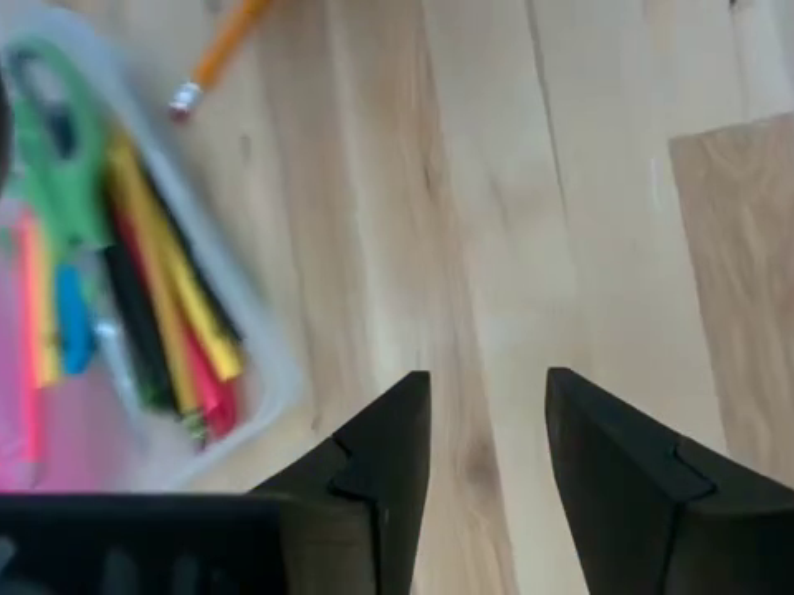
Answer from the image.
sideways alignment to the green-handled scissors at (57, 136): left 7.1 in
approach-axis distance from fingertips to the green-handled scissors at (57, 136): 5.8 in
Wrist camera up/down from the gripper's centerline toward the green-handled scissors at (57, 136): up
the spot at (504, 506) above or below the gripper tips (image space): below
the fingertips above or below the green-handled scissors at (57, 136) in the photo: below
